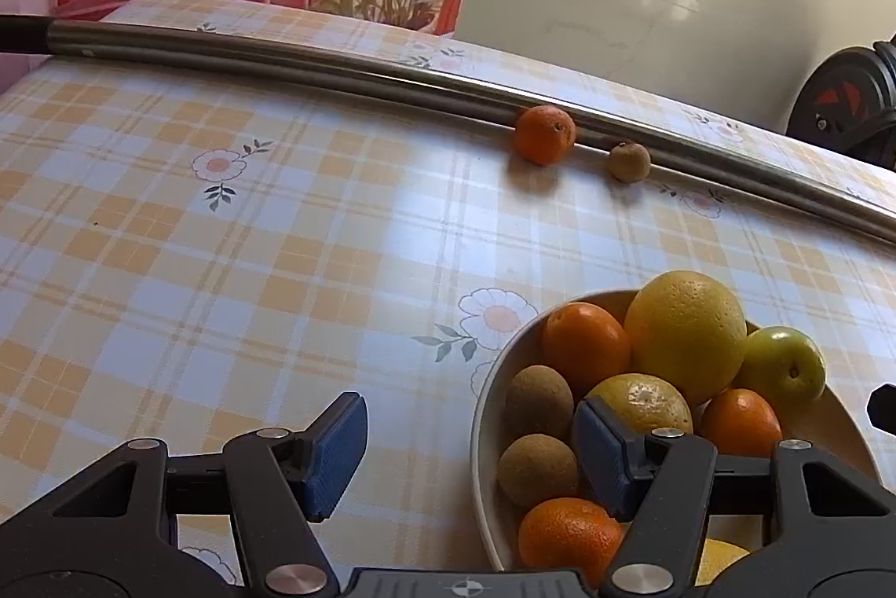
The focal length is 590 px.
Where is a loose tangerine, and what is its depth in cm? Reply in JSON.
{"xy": [543, 135], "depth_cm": 36.0}
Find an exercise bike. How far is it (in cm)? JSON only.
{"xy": [865, 98], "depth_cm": 108.8}
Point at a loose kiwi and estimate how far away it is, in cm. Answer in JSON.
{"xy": [630, 161], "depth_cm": 37.8}
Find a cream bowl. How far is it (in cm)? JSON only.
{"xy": [480, 444], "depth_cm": 19.0}
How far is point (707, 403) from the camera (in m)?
0.229
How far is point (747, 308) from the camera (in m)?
0.324
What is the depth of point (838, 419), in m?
0.239
